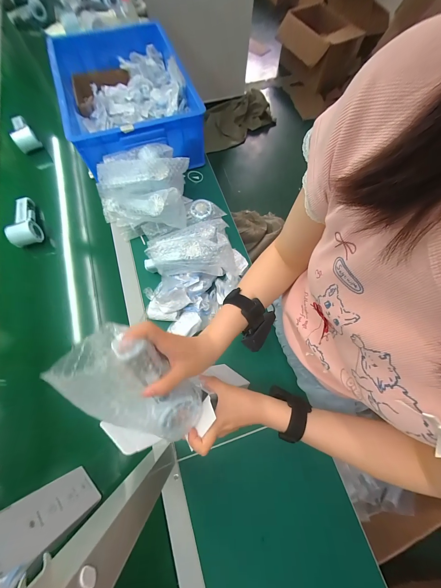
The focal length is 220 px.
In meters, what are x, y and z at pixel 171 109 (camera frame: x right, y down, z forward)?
(-0.137, -0.512, 0.622)

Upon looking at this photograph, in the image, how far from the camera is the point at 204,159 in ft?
2.30

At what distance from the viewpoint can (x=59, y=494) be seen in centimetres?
36.4

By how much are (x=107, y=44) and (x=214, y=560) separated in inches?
59.01

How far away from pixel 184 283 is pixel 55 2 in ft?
4.37

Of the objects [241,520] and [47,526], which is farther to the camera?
[241,520]

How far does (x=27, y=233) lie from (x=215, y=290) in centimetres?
49.9

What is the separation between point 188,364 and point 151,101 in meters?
0.80

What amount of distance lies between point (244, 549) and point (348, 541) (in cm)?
27.1

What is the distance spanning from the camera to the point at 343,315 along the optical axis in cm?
20.9

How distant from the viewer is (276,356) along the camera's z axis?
513 millimetres

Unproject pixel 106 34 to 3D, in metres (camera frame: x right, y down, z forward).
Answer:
(-0.349, -0.791, 0.682)

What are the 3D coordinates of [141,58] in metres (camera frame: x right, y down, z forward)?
(-0.253, -0.756, 0.718)

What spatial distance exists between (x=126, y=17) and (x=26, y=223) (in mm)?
754

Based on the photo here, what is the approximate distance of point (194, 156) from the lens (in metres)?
0.68

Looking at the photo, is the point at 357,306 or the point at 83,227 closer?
the point at 357,306

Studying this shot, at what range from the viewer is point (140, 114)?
2.151ft

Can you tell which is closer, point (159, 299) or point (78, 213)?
point (159, 299)

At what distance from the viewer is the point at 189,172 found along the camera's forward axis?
703mm

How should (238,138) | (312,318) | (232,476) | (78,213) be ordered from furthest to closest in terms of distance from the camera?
(238,138) > (78,213) > (232,476) > (312,318)

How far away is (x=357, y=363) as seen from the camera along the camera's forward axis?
0.698 feet

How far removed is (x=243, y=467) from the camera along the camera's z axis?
0.78 meters

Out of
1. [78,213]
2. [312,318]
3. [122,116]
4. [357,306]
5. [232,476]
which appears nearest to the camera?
[357,306]
